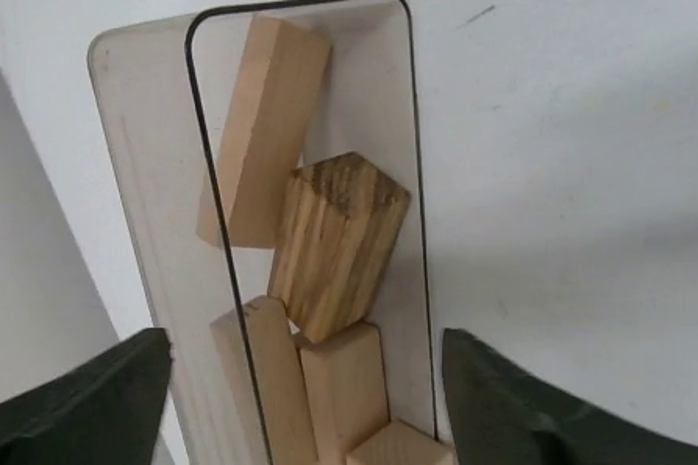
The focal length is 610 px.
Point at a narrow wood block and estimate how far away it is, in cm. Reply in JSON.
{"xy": [283, 63], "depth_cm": 19.3}
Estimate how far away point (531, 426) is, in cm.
8.5
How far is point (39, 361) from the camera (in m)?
0.533
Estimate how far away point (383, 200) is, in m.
0.199
